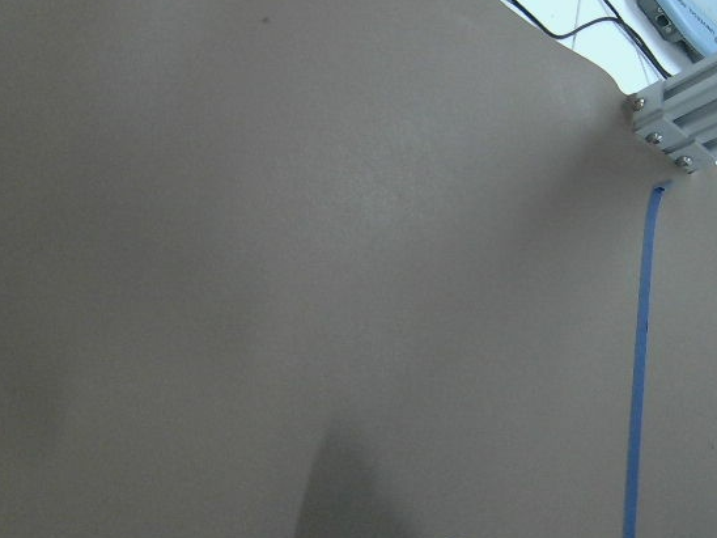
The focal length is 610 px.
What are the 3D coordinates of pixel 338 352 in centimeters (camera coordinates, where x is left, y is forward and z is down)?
(0.9, 26.4, 3.6)

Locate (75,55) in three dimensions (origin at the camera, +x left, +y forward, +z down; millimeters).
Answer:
(112, 242, -84)

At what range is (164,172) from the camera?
0.25 meters

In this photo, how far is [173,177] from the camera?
0.25 metres

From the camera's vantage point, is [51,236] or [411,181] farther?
[411,181]

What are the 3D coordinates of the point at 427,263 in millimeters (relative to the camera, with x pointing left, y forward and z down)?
(-34, 303, -3)

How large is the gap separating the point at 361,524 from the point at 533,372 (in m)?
0.12

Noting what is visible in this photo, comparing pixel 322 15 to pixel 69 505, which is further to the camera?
pixel 322 15

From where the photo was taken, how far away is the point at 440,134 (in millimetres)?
332

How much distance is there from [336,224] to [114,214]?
0.10 m

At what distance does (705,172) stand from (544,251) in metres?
0.20

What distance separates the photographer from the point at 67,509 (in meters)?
0.20

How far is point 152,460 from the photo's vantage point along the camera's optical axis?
21.6 centimetres

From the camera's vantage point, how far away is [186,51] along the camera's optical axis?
10.52 inches

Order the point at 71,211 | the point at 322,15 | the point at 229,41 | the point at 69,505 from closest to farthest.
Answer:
1. the point at 69,505
2. the point at 71,211
3. the point at 229,41
4. the point at 322,15

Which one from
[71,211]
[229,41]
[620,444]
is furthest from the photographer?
[620,444]

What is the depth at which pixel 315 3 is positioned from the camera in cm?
31.1

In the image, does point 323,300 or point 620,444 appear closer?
point 323,300

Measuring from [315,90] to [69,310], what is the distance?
15.4cm

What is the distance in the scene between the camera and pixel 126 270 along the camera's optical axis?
0.754 ft

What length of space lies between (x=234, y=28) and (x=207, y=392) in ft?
0.55

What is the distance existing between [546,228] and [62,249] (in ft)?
0.84

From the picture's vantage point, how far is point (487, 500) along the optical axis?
280 mm
